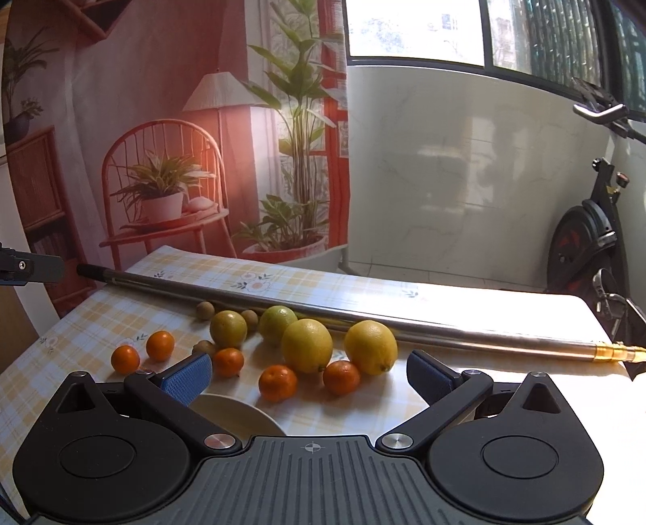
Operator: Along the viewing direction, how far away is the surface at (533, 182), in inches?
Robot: 40.9
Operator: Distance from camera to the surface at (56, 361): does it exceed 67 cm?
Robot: no
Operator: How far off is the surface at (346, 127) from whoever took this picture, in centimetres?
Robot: 103.8
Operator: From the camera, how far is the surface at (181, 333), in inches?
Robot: 15.2
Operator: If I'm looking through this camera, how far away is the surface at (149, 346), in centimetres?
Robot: 32.8
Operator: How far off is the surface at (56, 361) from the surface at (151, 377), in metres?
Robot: 0.414
